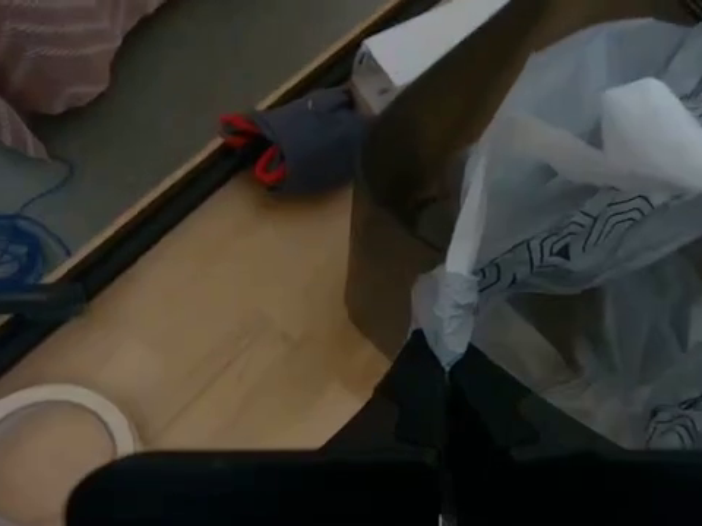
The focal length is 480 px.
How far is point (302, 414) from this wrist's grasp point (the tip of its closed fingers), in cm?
27.3

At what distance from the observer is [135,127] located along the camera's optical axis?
44.61 inches

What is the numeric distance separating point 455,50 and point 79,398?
30.9 cm

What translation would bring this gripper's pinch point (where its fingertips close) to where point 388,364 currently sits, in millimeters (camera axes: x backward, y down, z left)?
(-269, 61, -9)

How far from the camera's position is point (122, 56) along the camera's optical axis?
1.16 m

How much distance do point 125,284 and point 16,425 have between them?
10.9 centimetres

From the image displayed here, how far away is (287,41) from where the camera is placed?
1248 mm

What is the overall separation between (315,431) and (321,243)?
148 mm

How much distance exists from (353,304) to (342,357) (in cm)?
5.4

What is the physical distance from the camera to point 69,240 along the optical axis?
105.9 centimetres

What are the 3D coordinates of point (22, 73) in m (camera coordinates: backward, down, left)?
(-0.915, -0.343, 0.591)

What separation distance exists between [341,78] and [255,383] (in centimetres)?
27.0

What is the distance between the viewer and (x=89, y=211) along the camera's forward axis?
3.544ft

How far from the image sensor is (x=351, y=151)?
1.209 feet

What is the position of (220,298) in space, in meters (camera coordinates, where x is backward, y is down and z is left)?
(-0.371, 0.027, 0.098)

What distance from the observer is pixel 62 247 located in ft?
3.46

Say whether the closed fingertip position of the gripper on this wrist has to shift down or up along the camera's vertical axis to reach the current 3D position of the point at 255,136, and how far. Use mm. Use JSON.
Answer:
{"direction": "up", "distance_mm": 115}

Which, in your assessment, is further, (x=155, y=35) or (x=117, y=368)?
(x=155, y=35)

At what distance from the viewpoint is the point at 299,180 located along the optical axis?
1.190 feet

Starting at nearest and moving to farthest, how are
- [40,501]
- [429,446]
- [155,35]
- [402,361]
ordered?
[429,446] → [402,361] → [40,501] → [155,35]

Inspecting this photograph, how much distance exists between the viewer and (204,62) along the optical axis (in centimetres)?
119.4

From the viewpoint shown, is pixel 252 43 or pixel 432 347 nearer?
pixel 432 347

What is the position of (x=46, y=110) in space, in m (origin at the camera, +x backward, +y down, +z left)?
(-1.020, -0.310, 0.614)

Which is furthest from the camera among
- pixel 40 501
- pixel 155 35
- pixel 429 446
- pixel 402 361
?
pixel 155 35

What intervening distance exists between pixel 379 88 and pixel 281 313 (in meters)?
0.21

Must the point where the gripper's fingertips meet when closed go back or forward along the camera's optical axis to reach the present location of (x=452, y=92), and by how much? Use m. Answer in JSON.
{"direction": "forward", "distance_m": 0.087}
